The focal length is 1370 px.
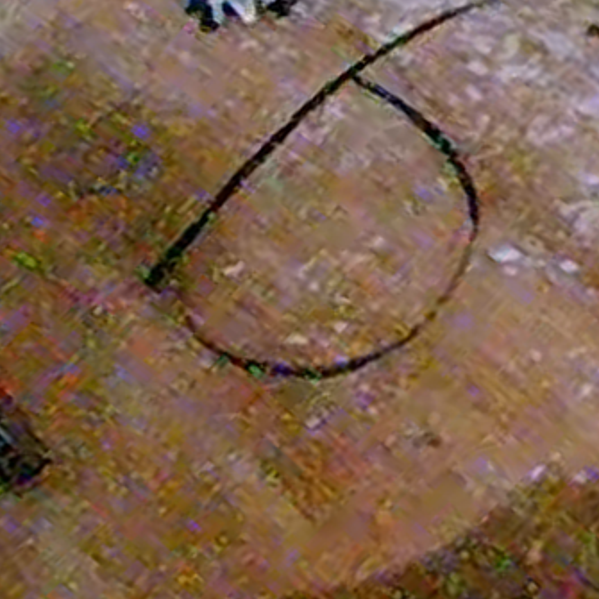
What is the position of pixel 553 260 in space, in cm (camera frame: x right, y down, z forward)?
(10.0, -1.5, 53.5)

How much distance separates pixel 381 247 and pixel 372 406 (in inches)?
2.89

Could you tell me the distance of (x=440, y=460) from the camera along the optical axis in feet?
1.557

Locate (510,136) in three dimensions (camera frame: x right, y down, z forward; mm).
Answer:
(90, -69, 575)

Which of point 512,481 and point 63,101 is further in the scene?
point 63,101

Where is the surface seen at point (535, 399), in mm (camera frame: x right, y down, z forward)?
(85, 36, 494)

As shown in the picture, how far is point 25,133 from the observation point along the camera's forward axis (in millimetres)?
542

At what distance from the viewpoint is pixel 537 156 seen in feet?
1.869

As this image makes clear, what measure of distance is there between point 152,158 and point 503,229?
14.3 cm

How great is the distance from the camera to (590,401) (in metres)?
0.495

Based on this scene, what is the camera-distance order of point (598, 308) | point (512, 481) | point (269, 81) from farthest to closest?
point (269, 81) → point (598, 308) → point (512, 481)

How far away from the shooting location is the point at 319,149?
559 mm

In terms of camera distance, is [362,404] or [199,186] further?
[199,186]

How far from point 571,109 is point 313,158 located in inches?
4.67

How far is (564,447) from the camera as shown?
48.1cm

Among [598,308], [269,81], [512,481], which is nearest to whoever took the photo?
[512,481]

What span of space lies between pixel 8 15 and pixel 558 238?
0.248 m

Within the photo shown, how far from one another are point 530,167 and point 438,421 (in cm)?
13.6

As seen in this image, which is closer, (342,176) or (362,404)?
(362,404)

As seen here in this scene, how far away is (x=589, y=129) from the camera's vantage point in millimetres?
581

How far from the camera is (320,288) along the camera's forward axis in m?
0.514

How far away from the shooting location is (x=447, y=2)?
0.618 metres
